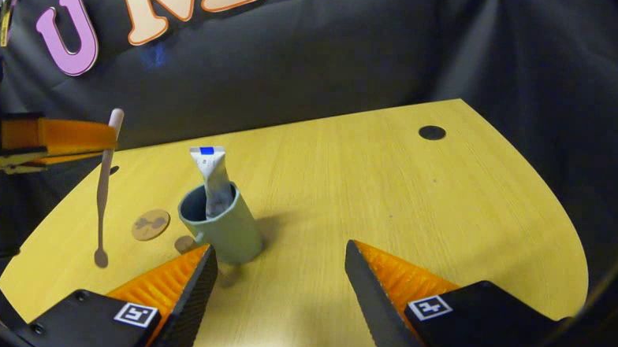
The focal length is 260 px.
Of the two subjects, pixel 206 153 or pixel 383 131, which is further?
pixel 383 131

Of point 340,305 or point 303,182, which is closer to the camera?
point 340,305

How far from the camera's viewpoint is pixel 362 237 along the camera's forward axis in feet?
0.99

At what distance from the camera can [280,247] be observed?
31.4cm

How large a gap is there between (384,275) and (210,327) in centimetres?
23.1

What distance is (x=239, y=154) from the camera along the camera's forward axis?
0.54 metres

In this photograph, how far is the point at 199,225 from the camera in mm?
234

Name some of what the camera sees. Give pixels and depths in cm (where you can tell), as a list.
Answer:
- cup (223,230): 24.8 cm
- toothbrush (104,184)
- toothpaste (213,179): 25.2 cm
- desk (405,207): 32.3 cm

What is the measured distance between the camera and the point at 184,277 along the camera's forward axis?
0.11 meters

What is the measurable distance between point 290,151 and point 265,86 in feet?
0.63

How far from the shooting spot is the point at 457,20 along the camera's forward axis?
412 millimetres

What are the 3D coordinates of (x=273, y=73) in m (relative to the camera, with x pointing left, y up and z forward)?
(0.076, 0.254, 0.522)

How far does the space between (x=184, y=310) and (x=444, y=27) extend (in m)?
0.67

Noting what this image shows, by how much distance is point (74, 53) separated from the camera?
0.39 m

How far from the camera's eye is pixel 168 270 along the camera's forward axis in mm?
110

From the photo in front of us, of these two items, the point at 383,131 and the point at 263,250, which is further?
the point at 383,131

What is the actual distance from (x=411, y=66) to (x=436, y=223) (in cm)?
41.3

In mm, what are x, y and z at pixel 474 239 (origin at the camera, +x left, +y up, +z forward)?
(-200, -97, 248)
